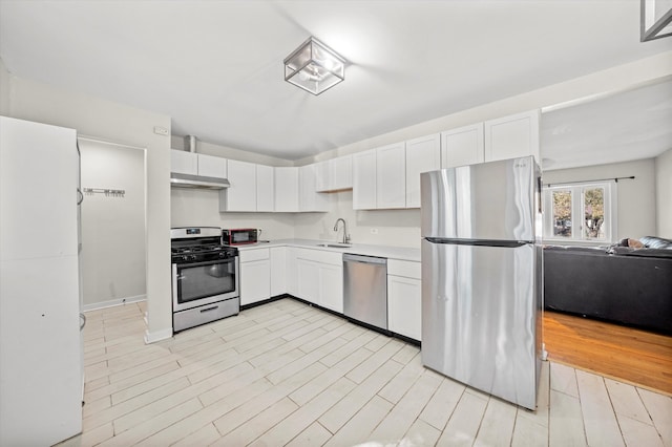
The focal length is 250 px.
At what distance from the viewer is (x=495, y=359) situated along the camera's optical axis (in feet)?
6.07

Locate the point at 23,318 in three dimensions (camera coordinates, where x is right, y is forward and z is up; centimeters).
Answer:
(-174, 140, -53)

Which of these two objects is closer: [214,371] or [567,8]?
[567,8]

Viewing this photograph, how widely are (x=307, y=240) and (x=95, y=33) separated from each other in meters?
3.55

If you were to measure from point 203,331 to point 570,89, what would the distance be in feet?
14.6

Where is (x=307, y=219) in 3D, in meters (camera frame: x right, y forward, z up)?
(-0.55, 4.85, 0.07)

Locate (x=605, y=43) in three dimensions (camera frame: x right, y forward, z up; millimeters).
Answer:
(1884, 1767, 1260)

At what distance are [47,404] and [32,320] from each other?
0.51m

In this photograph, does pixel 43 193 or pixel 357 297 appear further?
pixel 357 297

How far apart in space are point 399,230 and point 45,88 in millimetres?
3858

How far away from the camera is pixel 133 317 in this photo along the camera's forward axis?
3377 millimetres

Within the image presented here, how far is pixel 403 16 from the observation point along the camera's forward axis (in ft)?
4.96

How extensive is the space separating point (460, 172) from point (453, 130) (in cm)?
90

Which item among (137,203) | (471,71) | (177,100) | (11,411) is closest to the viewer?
(11,411)

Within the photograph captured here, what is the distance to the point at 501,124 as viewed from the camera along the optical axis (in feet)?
7.75

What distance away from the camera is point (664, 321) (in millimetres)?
2775

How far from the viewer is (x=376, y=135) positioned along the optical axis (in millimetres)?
3680

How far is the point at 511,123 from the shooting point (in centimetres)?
230

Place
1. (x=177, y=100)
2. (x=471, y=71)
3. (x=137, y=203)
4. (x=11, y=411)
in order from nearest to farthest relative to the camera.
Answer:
(x=11, y=411) < (x=471, y=71) < (x=177, y=100) < (x=137, y=203)

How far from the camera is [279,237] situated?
4.86 meters

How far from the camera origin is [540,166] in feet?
7.03

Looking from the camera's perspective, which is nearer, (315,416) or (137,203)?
(315,416)

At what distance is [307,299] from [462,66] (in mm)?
3276
